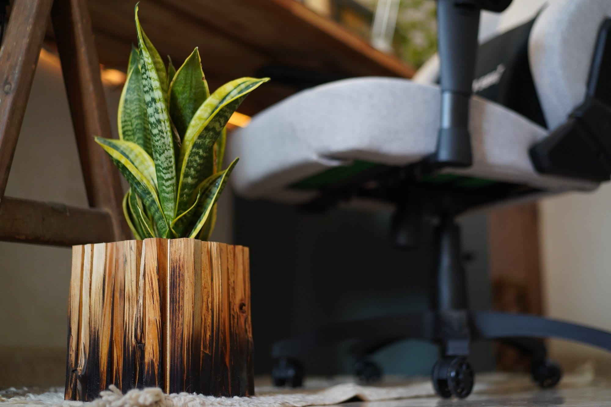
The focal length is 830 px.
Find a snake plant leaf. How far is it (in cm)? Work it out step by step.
Location: (157, 124)
Endpoints: (137, 7), (172, 217)
Apparent size = √((172 - 137)² + (217 - 7)²) = 213 px
True size ≈ 23.1 cm
Distance = focal length · true size / apparent size = 830 · 23.1 / 213 = 90.0 cm
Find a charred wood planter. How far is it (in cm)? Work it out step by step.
Location: (160, 318)
Endpoints: (68, 320), (250, 316)
Apparent size = √((250 - 68)² + (320 - 316)²) = 182 px
True size ≈ 19.5 cm
Distance = focal length · true size / apparent size = 830 · 19.5 / 182 = 88.9 cm
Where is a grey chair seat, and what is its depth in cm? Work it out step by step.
Location: (375, 139)
Endpoints: (229, 139), (595, 184)
Apparent size = √((595 - 229)² + (184 - 139)²) = 369 px
True size ≈ 50.0 cm
Distance = focal length · true size / apparent size = 830 · 50.0 / 369 = 112.5 cm
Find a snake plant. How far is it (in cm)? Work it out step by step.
Location: (172, 142)
Endpoints: (137, 6), (172, 237)
Apparent size = √((172 - 137)² + (237 - 6)²) = 234 px
True size ≈ 26.1 cm
Distance = focal length · true size / apparent size = 830 · 26.1 / 234 = 92.6 cm
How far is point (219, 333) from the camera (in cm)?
91.3
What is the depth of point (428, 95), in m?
1.11
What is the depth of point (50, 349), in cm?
134.2
